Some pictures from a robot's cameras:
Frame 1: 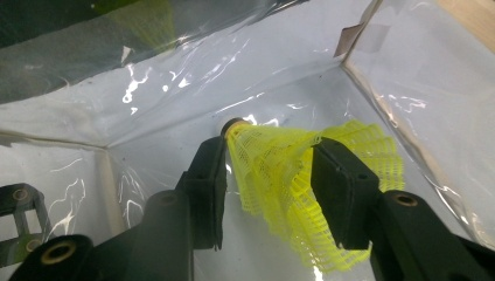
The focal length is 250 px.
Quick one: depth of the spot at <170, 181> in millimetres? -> 205
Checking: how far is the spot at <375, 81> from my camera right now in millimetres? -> 243
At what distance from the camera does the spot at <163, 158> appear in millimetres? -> 214
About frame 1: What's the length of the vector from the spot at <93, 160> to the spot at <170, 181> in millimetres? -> 69
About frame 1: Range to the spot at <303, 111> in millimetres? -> 232
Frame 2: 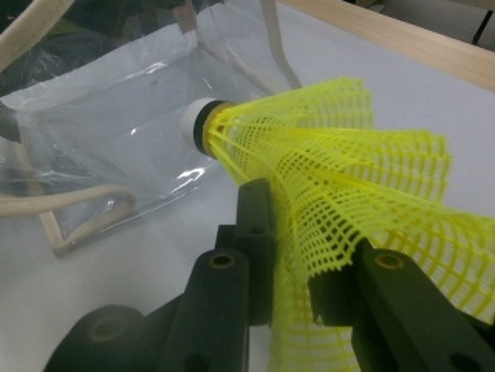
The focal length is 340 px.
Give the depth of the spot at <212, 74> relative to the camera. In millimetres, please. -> 386
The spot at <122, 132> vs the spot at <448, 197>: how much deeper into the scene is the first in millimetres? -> 98
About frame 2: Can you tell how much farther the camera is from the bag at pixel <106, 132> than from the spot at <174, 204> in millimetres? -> 70
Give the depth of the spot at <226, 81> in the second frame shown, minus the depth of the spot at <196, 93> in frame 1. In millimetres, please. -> 134
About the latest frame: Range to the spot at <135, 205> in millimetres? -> 272
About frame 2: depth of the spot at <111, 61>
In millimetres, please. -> 439
